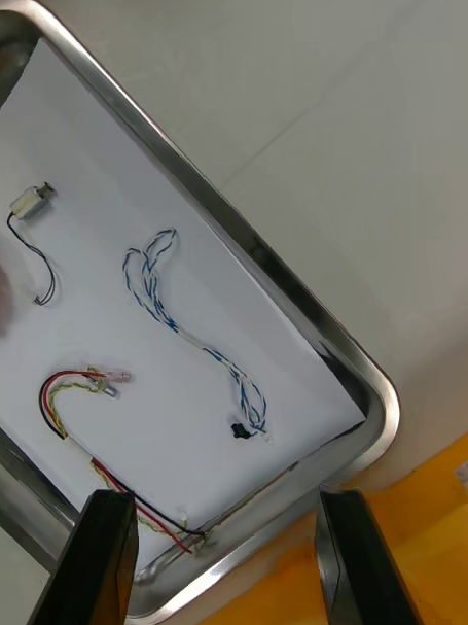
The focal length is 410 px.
[INFO] distance camera to the surface at (406, 324) (m): 0.262
[INFO] the surface at (383, 110) depth (from camera) (m): 0.239
[INFO] distance from the surface at (430, 568) to the surface at (275, 361) (m): 0.191
[INFO] depth reading for the surface at (208, 440) (m): 0.282
[INFO] distance from camera to the surface at (230, 97) (m): 0.242
[INFO] depth of the surface at (275, 361) (m): 0.268
